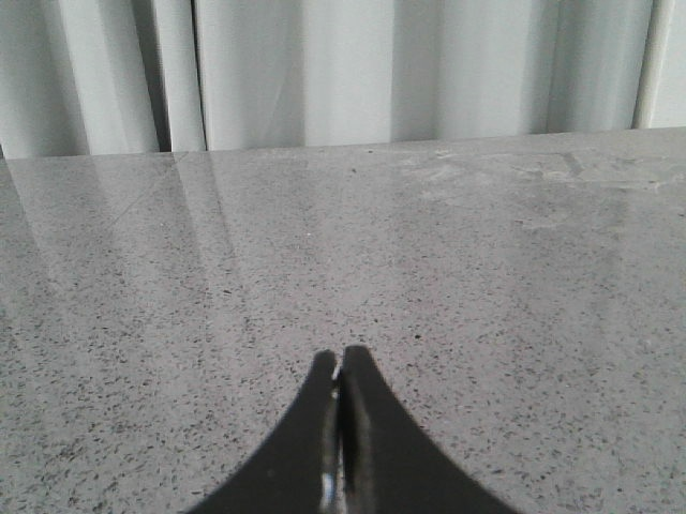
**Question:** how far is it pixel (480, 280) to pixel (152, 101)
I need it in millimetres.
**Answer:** 495 millimetres

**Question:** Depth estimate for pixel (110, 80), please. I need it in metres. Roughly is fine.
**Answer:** 0.62 metres

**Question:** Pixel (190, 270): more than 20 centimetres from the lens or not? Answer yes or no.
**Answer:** yes

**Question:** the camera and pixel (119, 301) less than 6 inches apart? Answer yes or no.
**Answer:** no

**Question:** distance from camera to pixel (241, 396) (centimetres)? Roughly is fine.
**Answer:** 24 centimetres

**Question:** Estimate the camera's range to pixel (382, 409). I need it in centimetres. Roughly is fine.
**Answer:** 9 centimetres

